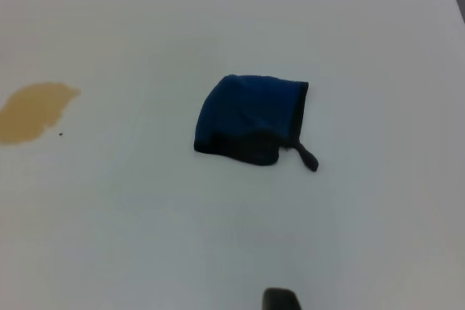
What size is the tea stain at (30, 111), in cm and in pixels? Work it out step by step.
Physical span ~ 10.7 cm
Edge pixels: (2, 143), (57, 82)
Span in the image = sqrt((57 - 2)**2 + (143 - 82)**2) = 82 px
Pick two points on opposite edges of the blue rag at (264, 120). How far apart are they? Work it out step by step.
Physical span ~ 12.0 cm
Edge pixels: (200, 113), (300, 125)
Span in the image = sqrt((300 - 200)**2 + (125 - 113)**2) = 101 px
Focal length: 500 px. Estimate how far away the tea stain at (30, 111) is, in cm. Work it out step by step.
Distance from the camera = focal length * physical span / span in the image = 500 * 10.7 / 82 = 65.2 cm
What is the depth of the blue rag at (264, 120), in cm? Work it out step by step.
Distance from the camera = focal length * physical span / span in the image = 500 * 12.0 / 101 = 59.4 cm
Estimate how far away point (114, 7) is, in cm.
71.9
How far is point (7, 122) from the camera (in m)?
0.607
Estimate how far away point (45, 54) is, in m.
0.669
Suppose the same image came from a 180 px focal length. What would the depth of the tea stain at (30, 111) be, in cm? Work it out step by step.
Distance from the camera = focal length * physical span / span in the image = 180 * 10.7 / 82 = 23.5 cm
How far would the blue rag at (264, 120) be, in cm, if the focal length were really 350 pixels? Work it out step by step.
Distance from the camera = focal length * physical span / span in the image = 350 * 12.0 / 101 = 41.6 cm
